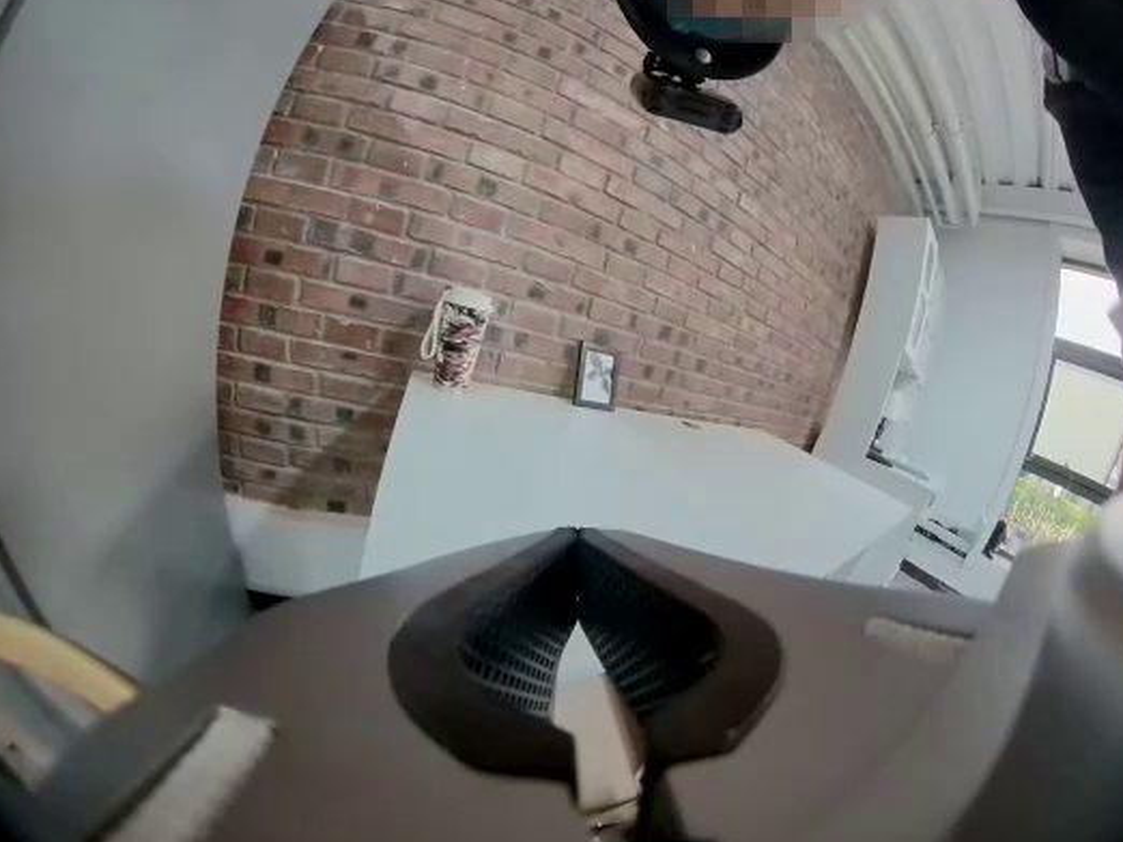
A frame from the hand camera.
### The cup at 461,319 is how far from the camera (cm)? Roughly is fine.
Around 53 cm

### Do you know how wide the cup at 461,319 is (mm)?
Around 94 mm

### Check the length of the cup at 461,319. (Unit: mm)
Around 173 mm

